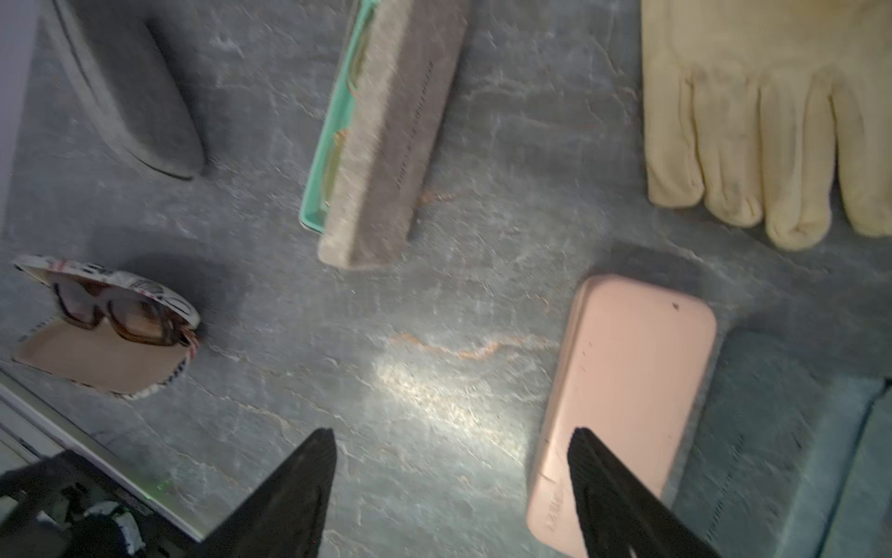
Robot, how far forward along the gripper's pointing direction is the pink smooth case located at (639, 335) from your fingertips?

Approximately 7.9 centimetres

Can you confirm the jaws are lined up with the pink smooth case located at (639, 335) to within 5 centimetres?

No

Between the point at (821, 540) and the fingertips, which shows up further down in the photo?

The point at (821, 540)

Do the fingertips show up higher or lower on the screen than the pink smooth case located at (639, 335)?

Lower

